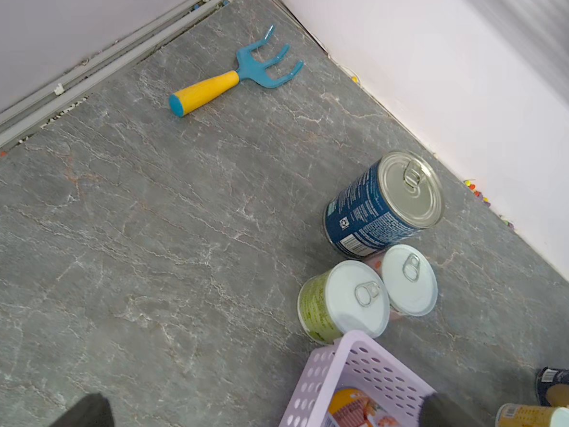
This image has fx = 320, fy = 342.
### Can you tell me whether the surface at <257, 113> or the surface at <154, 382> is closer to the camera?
surface at <154, 382>

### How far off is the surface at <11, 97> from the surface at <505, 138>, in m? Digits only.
0.682

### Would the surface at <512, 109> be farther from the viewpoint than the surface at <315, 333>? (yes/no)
Yes

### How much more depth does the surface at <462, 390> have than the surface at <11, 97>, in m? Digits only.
0.072

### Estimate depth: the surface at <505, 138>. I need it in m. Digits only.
0.542

